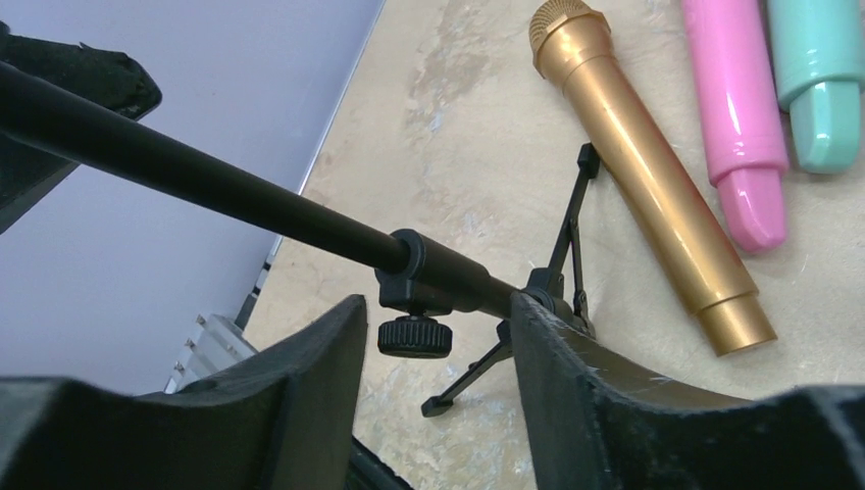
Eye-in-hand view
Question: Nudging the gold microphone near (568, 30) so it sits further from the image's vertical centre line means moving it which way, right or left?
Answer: right

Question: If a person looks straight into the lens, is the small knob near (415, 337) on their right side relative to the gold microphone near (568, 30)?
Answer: yes

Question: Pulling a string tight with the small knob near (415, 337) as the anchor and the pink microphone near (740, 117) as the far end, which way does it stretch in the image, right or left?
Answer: right

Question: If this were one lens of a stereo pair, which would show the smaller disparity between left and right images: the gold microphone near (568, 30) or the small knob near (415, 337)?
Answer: the gold microphone

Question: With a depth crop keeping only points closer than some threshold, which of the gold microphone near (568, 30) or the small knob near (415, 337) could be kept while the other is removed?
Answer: the small knob

